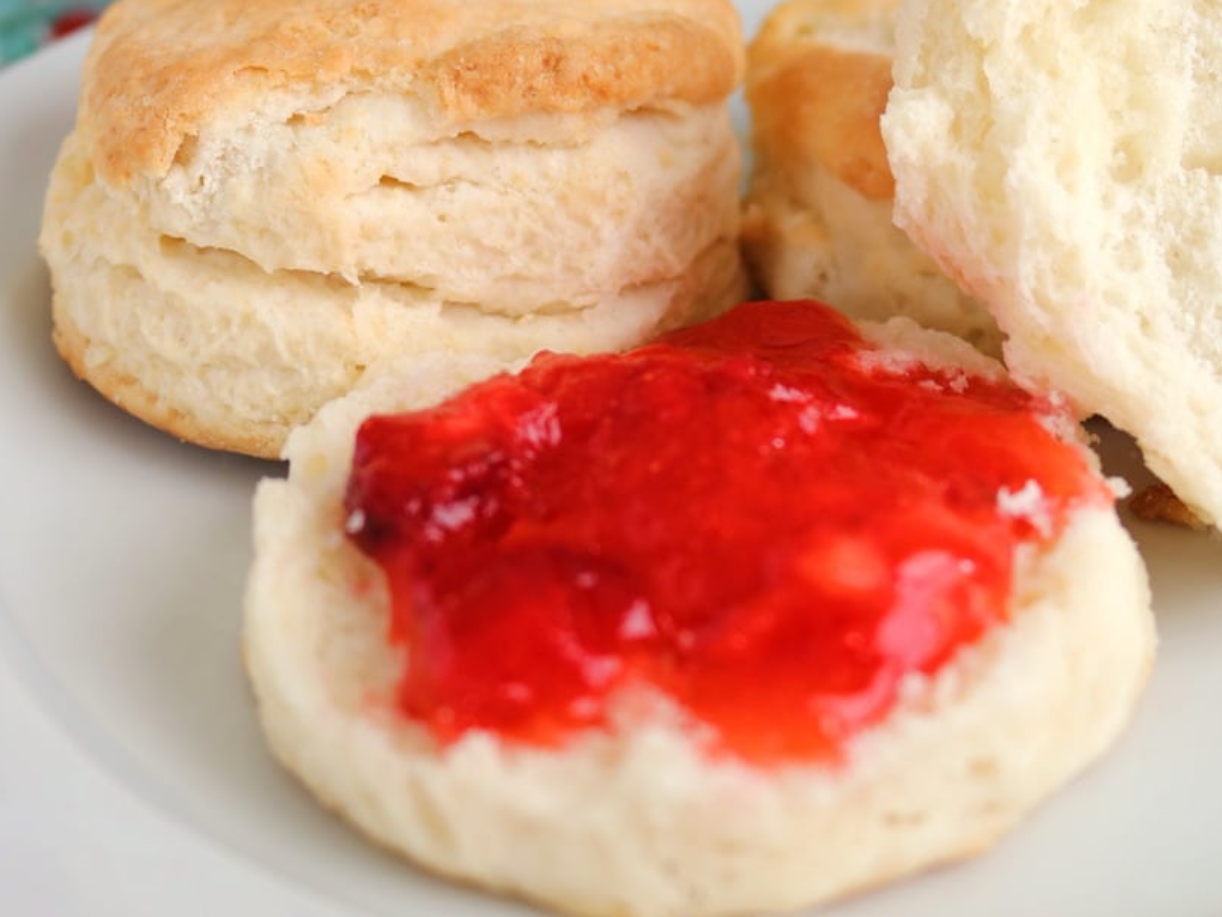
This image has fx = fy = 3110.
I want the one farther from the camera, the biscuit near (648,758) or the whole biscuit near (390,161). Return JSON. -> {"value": "whole biscuit"}
